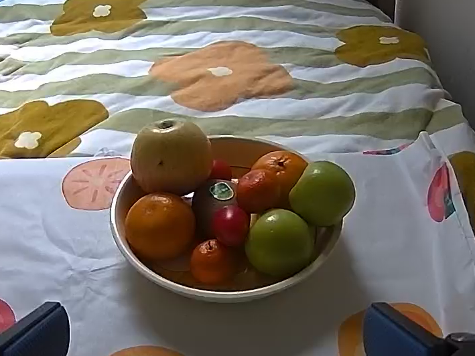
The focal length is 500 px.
What camera-frame translation would place the kiwi seen at column 214, row 200 exactly where the large yellow pear seen at column 170, row 156 is (left/right, up/down, forward/back)?
[A] right by 0.037 m, up by 0.037 m, back by 0.005 m [B] left by 0.037 m, down by 0.037 m, back by 0.005 m [C] right by 0.037 m, down by 0.037 m, back by 0.005 m [D] left by 0.037 m, up by 0.037 m, back by 0.005 m
D
Estimate the width of the large yellow pear: is it above 0.03 m?
[A] No [B] Yes
B
hey, quick one: which side does the cream bowl seen at column 151, row 272 need to scoot toward to be centred horizontally in the picture?
[A] right [B] left
A
vertically in the picture, does the large yellow pear go down or up to reach the cream bowl seen at column 151, row 272?
[A] down [B] up
A
